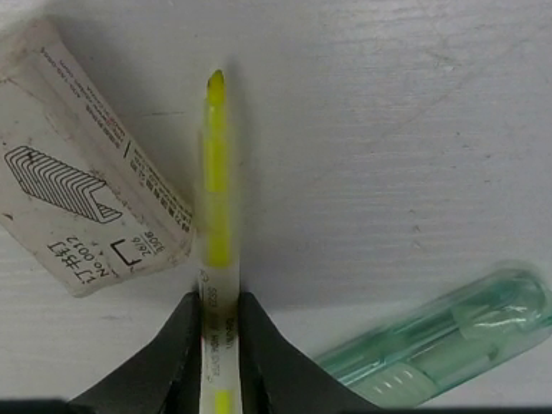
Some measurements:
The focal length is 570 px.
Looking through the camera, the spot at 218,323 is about 14.2 centimetres away.
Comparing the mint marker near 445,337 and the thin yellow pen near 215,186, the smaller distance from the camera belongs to the thin yellow pen.
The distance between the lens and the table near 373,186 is 12.7 centimetres.
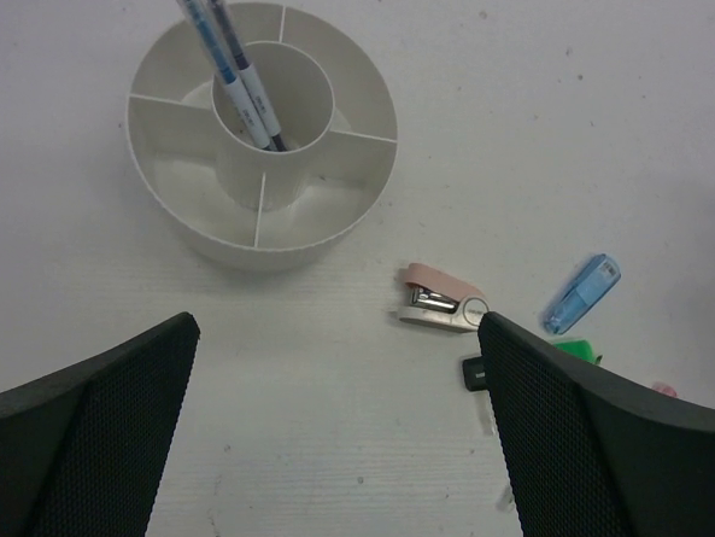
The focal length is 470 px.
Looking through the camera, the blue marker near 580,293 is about 37.6 centimetres away.
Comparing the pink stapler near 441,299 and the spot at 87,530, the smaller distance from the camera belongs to the spot at 87,530.
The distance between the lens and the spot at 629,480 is 7.3 centimetres.
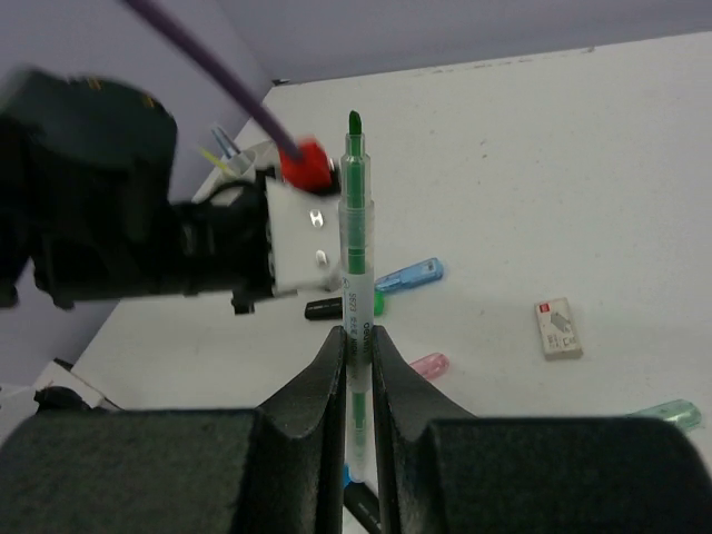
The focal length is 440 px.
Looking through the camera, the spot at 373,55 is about 82.9 centimetres away.
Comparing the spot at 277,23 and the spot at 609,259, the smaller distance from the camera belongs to the spot at 609,259.
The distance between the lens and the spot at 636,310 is 39.3 centimetres.
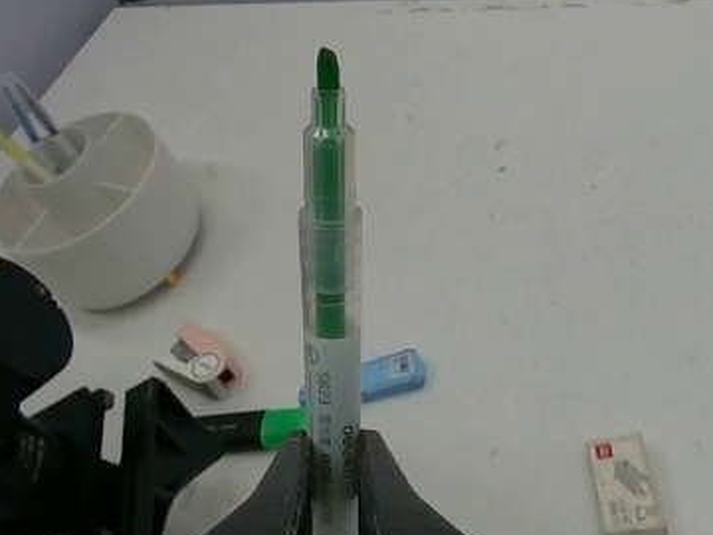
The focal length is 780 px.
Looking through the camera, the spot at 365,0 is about 80.1 centimetres away.
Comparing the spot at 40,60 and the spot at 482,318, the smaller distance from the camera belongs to the spot at 482,318.
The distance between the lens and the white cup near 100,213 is 59.5 centimetres.
